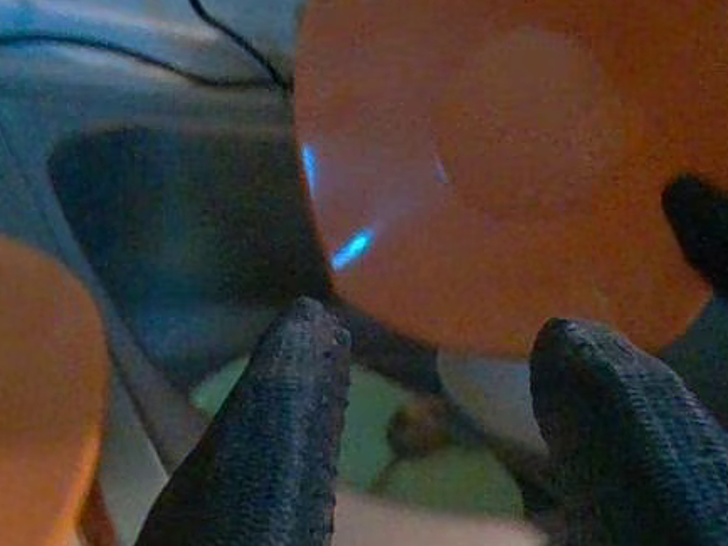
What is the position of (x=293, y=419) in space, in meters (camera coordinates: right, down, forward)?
(-0.007, 0.015, 0.071)

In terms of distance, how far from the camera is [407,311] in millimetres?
337

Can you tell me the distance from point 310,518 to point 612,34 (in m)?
0.271

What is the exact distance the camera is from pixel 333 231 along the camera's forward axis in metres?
0.340

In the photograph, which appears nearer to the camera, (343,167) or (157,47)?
(343,167)

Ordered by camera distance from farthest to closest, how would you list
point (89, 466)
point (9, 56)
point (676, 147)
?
point (9, 56) → point (676, 147) → point (89, 466)

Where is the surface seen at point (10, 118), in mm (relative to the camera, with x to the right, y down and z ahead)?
(-195, -85, 380)

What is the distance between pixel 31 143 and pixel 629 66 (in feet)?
0.989

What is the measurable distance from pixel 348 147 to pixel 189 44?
0.256 m

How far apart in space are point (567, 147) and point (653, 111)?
43 mm

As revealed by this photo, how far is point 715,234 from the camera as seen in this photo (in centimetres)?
24.2

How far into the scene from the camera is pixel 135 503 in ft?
0.594

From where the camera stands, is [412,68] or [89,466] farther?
[412,68]

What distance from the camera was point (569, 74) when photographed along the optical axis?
29.9 cm

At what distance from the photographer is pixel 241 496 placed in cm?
6.2

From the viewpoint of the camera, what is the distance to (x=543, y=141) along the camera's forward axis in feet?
1.031

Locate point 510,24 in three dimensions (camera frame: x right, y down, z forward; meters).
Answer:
(0.065, -0.111, 0.302)

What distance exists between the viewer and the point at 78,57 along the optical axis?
18.70 inches

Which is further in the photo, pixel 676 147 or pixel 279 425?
pixel 676 147

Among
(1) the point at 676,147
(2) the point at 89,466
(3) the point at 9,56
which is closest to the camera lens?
(2) the point at 89,466

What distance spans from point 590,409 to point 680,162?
222mm

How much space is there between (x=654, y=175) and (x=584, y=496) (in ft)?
0.758

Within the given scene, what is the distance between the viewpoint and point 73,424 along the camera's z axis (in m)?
0.184
